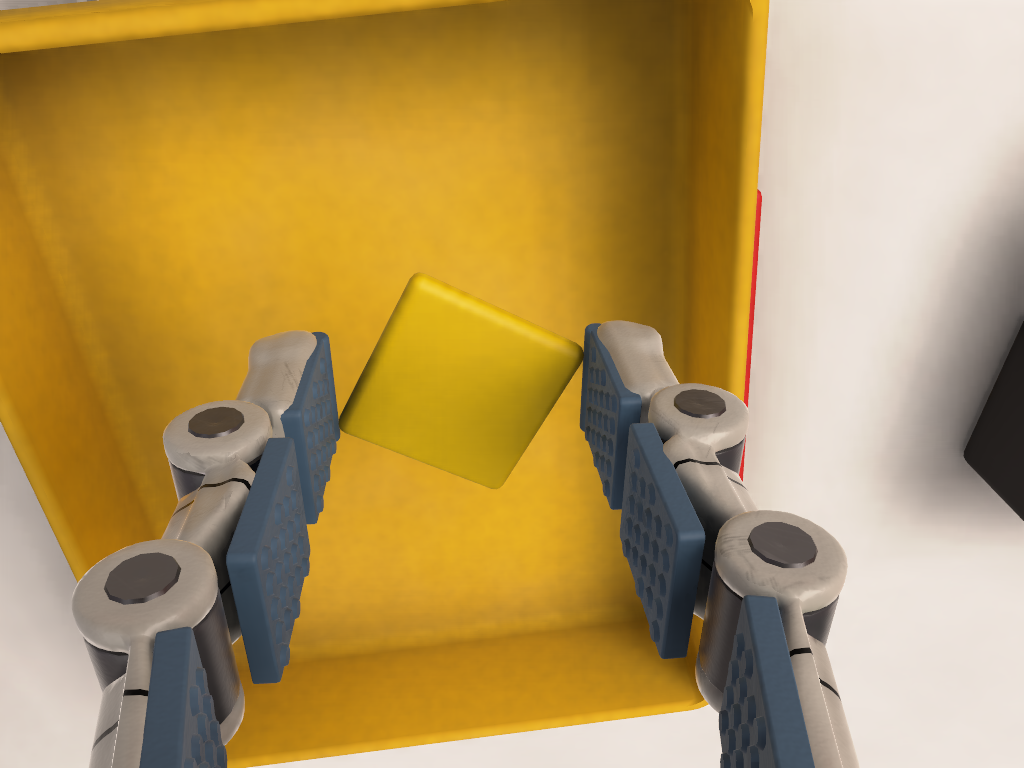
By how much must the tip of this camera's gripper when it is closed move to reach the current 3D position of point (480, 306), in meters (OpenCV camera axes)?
(0.003, -0.021, 0.004)

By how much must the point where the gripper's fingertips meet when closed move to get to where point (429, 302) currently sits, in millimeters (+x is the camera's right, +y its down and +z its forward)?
(-6, -22, 2)

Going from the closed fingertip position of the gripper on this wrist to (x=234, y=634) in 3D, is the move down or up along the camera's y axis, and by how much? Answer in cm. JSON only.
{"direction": "down", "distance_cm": 2.6}

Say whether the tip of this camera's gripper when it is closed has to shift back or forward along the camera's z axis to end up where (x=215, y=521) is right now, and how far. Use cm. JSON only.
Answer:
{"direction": "back", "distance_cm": 3.7}

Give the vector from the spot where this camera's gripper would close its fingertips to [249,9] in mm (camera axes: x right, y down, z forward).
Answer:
(-41, -78, 15)

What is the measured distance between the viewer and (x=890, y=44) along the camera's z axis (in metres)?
0.216

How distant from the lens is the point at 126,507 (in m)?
0.244

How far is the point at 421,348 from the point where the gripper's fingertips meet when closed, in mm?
17

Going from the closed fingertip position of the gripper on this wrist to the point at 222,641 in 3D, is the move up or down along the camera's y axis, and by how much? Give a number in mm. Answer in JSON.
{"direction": "down", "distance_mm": 22}

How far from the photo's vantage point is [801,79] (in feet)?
0.716

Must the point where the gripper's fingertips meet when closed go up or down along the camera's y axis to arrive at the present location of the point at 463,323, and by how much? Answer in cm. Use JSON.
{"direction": "up", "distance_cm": 1.8}

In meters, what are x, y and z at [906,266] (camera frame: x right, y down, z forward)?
(0.119, -0.036, 0.248)

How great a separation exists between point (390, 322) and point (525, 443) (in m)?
0.035

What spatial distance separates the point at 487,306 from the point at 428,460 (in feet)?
0.110

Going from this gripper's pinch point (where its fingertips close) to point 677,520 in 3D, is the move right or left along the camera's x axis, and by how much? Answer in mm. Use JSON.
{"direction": "right", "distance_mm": 29}

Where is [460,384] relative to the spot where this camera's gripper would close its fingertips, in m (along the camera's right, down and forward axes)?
(-0.001, -0.008, 0.010)

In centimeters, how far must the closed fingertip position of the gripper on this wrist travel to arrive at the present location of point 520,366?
1.8

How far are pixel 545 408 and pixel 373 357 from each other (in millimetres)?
33

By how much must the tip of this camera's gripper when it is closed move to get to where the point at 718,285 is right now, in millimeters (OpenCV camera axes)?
(59, -32, 63)

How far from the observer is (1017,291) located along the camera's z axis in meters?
0.256
